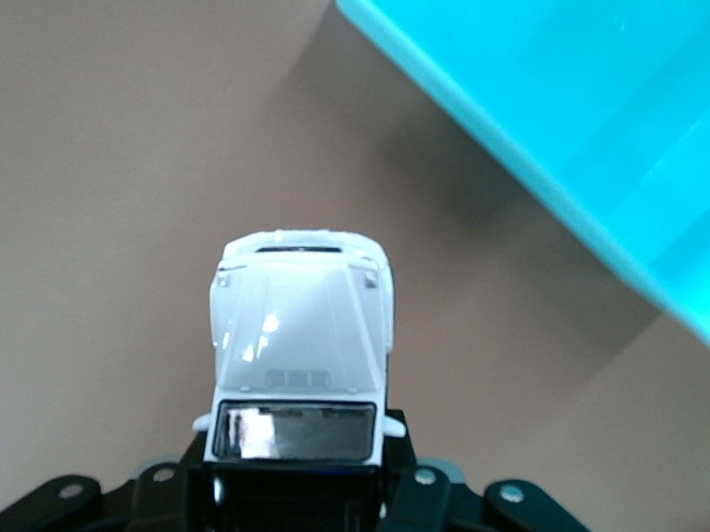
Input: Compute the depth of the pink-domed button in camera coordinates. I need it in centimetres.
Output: Pink-domed button not found.
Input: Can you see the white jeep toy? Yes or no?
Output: Yes.
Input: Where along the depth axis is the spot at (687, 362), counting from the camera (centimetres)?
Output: 40.6
